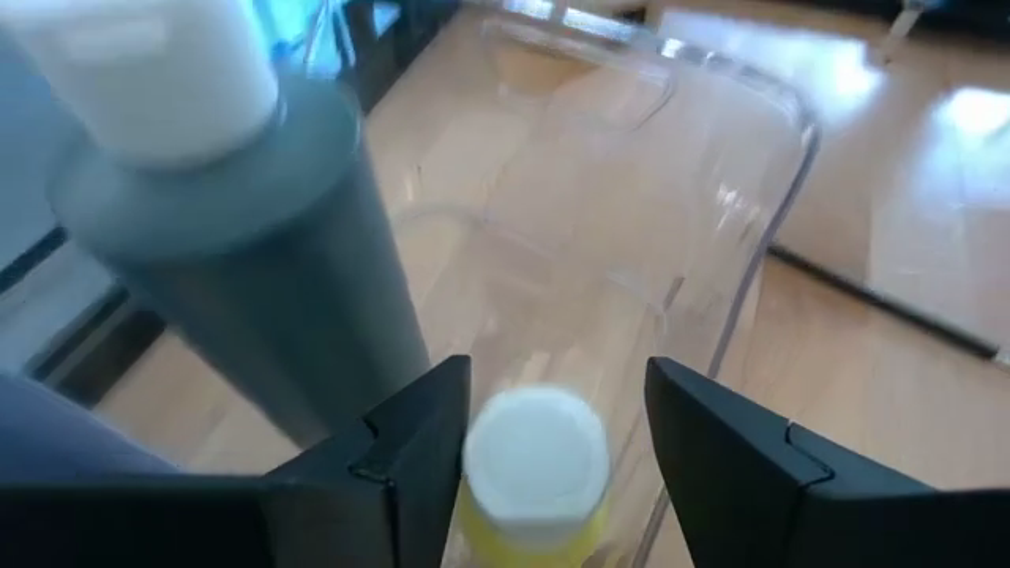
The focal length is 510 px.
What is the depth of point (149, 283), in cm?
7.8
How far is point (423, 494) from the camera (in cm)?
7.1
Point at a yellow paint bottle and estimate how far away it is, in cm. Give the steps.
Position in the image: (534, 472)
Endpoints: (463, 476), (608, 476)
Span in the image = 608 - 463 = 145 px
True span ~ 2.4 cm
Depth = focal length * true span / span in the image = 510 * 2.4 / 145 = 8.4 cm
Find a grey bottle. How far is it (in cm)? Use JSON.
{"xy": [237, 237], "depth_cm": 7.4}
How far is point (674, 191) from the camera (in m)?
0.27
